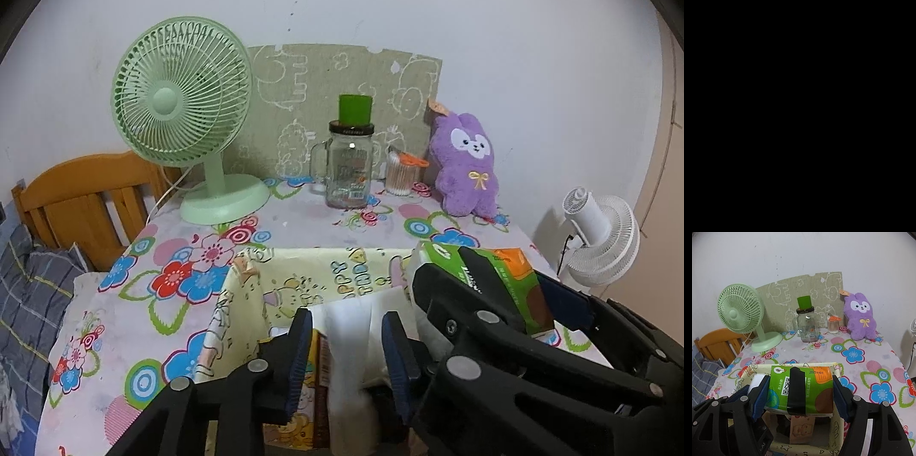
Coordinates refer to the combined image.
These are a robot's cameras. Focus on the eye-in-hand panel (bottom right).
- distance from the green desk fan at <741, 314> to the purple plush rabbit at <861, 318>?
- Looks like 45.3 cm.
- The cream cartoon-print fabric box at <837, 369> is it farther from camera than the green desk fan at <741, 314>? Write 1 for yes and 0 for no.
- 0
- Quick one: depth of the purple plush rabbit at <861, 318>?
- Around 36.9 cm.
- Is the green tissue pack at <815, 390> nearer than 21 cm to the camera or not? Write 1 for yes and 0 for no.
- 1
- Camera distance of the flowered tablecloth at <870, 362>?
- It's 28.1 cm away.
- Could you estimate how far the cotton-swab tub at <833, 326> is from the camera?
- Roughly 45.5 cm.
